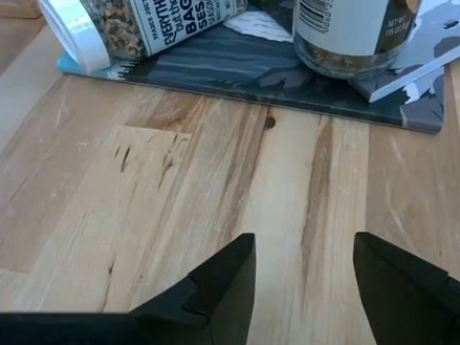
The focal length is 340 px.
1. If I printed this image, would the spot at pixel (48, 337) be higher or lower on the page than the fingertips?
In the image, the spot at pixel (48, 337) appears lower than the fingertips.
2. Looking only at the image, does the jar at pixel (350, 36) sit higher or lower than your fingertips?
The jar at pixel (350, 36) is higher in the image.
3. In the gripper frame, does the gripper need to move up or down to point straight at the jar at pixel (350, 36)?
You'd move up.
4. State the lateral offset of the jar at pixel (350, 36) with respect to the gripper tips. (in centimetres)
2.6 centimetres right, roughly.
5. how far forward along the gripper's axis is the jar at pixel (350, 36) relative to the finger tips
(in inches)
About 2.5 inches.
